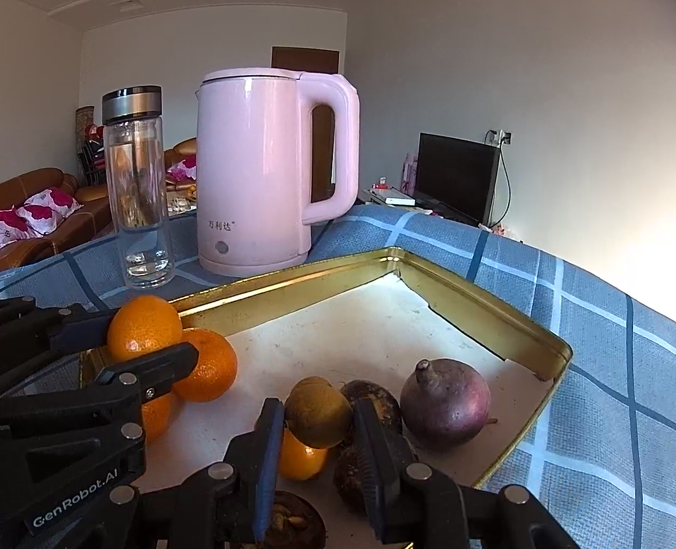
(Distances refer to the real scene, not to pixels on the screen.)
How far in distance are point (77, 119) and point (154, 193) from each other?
453.5 centimetres

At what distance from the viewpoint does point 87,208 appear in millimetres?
2219

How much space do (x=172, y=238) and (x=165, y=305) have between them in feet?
0.976

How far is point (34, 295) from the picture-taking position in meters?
0.251

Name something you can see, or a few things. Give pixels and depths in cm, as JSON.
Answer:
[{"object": "pink electric kettle", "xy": [269, 169], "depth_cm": 31.9}, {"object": "gold-rimmed tray", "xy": [483, 303], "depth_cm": 25.8}, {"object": "metal cap", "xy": [133, 106], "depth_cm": 24.0}, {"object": "small yellow-brown fruit", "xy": [318, 413], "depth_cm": 11.0}, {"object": "purple round fruit", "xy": [446, 402], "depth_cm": 15.0}]

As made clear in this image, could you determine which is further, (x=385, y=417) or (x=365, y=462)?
(x=385, y=417)

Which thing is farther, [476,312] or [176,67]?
[176,67]

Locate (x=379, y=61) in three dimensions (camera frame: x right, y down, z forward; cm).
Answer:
(46.5, -224.0, 290.9)

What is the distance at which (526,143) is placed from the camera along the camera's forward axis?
143.6 centimetres

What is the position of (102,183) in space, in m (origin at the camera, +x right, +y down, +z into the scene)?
(-2.734, -1.205, 3.074)

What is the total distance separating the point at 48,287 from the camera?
0.875 feet

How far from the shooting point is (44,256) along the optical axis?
4.755 feet

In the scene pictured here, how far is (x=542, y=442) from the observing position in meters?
0.175

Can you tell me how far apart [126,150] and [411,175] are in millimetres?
2398

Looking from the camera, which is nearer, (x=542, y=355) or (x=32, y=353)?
(x=32, y=353)

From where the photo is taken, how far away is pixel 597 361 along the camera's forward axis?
0.804ft

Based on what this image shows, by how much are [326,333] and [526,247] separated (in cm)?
28.0

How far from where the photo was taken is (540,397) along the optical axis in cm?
20.1
